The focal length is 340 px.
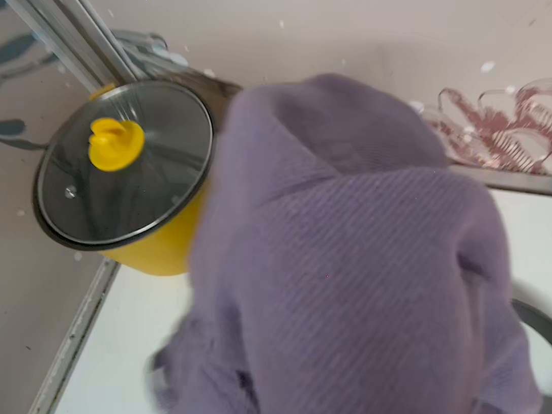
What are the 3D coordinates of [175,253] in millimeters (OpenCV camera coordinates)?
(-93, 42, 354)

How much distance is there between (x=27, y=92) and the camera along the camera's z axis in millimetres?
385

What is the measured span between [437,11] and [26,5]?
0.381 meters

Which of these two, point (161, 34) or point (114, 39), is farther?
point (114, 39)

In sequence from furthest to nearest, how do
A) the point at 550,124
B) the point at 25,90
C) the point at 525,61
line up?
the point at 25,90, the point at 550,124, the point at 525,61

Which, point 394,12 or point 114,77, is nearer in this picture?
point 394,12

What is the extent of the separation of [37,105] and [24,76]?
27 millimetres

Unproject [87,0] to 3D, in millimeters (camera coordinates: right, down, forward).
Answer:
(-189, -199, 382)

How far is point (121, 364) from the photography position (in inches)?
15.32

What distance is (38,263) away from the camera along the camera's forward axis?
426 mm

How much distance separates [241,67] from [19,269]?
1.010 feet

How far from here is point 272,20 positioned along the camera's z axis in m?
0.332

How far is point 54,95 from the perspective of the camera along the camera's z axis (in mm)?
409

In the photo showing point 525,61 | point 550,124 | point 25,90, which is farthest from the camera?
point 25,90

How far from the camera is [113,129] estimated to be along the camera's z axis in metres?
0.322

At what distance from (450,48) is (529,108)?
4.41 inches

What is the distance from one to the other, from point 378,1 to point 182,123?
20.8 centimetres

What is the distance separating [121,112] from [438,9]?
1.021 ft

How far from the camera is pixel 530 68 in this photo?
28.3cm

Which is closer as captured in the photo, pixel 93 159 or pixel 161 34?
pixel 93 159

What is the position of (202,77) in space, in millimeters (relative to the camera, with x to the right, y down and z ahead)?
(-85, -147, 430)

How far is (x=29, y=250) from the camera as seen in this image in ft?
1.362

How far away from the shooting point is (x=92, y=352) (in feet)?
1.323
